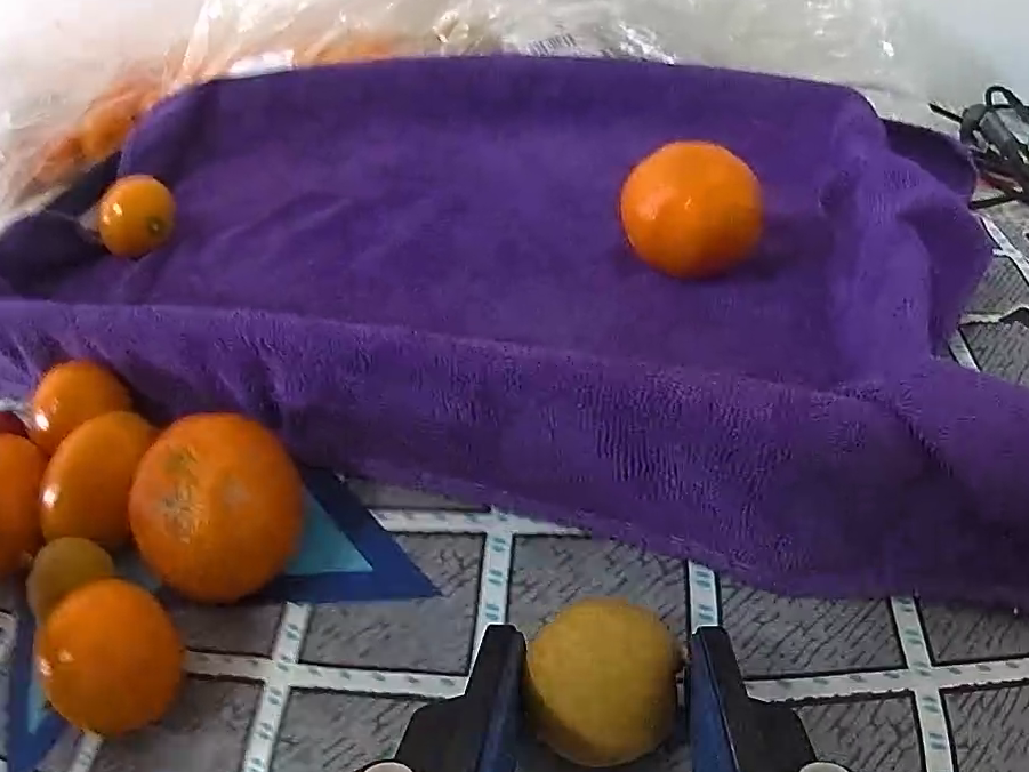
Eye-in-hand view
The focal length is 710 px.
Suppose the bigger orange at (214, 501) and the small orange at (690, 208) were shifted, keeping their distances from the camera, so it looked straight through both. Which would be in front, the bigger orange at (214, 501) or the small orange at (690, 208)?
the bigger orange
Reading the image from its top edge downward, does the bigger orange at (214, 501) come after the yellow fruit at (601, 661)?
no
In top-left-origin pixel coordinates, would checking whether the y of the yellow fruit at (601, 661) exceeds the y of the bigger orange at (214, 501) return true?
yes
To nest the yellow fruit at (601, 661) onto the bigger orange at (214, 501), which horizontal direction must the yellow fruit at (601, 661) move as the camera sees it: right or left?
left
